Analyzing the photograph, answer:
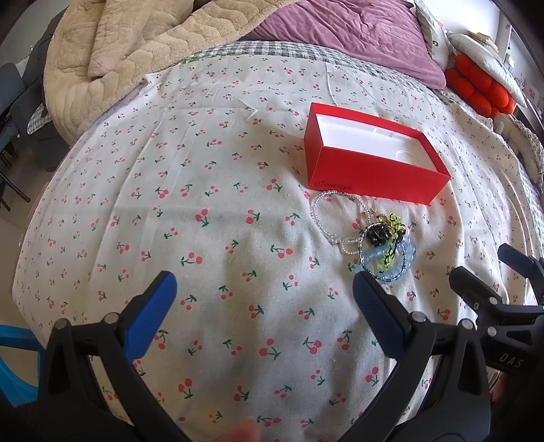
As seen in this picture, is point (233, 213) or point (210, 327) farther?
point (233, 213)

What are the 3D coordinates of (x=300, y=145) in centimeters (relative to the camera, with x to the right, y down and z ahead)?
(4.8, -8.9, 25.7)

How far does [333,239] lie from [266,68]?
35.4 centimetres

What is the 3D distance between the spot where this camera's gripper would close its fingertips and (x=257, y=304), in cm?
3.8

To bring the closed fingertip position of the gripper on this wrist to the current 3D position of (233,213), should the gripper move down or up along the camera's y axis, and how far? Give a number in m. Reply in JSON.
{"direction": "up", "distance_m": 0.036}

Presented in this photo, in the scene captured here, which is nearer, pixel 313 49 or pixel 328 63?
pixel 328 63

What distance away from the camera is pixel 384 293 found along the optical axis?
78mm

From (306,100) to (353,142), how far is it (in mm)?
145

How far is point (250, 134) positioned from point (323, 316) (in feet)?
0.717

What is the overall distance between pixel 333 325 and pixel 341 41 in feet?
2.390

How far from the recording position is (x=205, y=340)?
0.435ft

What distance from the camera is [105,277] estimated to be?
15.6 cm

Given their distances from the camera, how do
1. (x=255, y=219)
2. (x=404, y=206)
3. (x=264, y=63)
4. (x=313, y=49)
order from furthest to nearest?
1. (x=313, y=49)
2. (x=264, y=63)
3. (x=404, y=206)
4. (x=255, y=219)

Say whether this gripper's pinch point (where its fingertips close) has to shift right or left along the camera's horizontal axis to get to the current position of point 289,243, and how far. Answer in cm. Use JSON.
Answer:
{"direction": "right", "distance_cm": 2.3}

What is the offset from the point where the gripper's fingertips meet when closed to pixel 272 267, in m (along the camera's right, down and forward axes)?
(0.008, 0.008, 0.034)

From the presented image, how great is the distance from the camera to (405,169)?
17.7 centimetres

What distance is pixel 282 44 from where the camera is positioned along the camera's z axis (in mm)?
407

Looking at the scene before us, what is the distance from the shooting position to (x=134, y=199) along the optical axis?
0.204 metres

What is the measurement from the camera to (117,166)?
24.2cm

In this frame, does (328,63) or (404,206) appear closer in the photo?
(404,206)

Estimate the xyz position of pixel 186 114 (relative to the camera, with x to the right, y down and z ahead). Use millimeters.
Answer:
(-119, -154, 283)

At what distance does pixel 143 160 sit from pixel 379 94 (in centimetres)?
46.7

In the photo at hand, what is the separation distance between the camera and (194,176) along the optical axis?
0.714 ft

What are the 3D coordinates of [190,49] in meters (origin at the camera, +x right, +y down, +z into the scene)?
(-0.179, -0.405, 0.375)

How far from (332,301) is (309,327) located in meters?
0.029

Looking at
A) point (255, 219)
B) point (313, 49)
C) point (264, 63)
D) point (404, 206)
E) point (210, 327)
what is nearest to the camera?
point (210, 327)

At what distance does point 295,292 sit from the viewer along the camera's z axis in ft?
0.508
